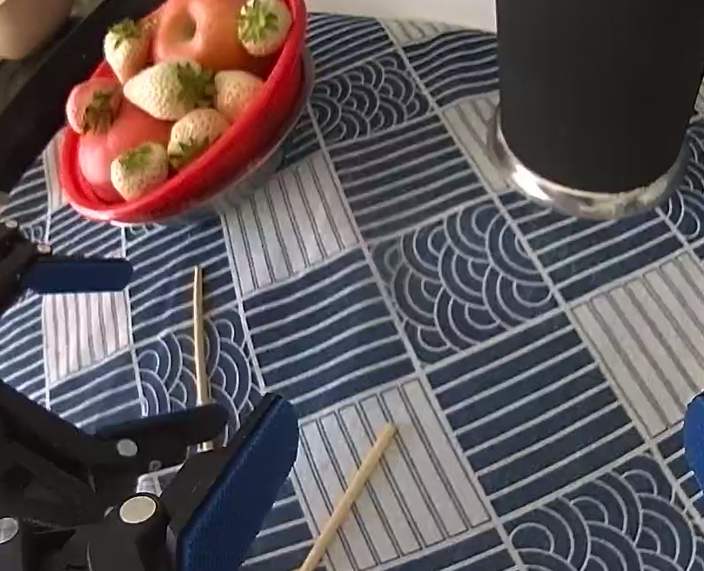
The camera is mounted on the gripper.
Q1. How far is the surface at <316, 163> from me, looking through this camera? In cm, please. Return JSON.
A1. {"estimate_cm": 31.7}

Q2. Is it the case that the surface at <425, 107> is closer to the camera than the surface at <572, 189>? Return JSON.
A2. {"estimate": false}

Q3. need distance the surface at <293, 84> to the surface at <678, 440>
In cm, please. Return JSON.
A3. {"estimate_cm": 26.4}

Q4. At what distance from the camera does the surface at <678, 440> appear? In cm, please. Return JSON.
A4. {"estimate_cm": 19.3}

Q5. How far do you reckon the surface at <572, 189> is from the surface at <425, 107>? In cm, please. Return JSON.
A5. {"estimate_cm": 11.6}

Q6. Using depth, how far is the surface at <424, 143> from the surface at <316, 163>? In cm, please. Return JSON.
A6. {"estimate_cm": 6.6}

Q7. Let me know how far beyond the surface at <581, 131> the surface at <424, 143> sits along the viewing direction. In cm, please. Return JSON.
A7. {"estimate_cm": 9.0}

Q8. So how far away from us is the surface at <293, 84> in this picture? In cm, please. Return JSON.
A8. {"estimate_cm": 28.1}

